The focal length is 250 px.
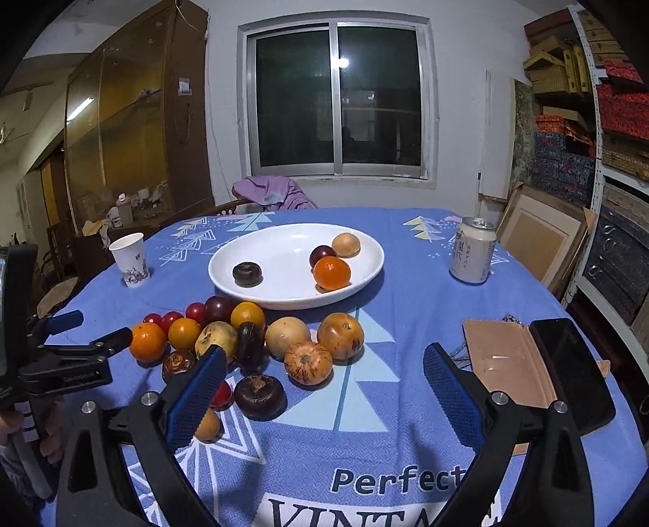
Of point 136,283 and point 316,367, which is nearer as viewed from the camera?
point 316,367

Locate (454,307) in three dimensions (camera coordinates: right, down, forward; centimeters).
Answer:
(16.4, 4.0, 28.8)

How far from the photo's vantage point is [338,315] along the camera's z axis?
0.235 meters

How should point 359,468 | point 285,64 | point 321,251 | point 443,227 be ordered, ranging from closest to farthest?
1. point 359,468
2. point 321,251
3. point 443,227
4. point 285,64

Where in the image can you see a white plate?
(284,300)

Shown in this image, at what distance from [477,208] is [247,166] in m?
1.476

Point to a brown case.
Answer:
[540,365]

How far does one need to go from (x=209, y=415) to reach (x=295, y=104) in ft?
5.365

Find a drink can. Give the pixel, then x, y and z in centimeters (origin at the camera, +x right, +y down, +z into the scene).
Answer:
[473, 256], at (20.9, -2.9, 31.1)

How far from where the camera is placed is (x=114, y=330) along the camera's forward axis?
0.253 m

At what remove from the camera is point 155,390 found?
18.6cm

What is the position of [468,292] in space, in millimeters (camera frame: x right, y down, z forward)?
(204, 22, 317)

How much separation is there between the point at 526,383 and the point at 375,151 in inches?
58.77

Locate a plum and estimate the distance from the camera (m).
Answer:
(321,253), 0.342 m

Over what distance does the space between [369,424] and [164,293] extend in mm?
349

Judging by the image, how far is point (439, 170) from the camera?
1.259m

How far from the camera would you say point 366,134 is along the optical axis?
132.6 centimetres

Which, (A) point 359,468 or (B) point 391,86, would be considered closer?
(A) point 359,468

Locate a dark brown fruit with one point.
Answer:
[246, 274]

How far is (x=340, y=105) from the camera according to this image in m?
1.233

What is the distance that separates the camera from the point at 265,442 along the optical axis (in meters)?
0.154

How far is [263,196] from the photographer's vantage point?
116.9 centimetres

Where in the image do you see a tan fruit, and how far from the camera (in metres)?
(346, 244), 0.392 metres
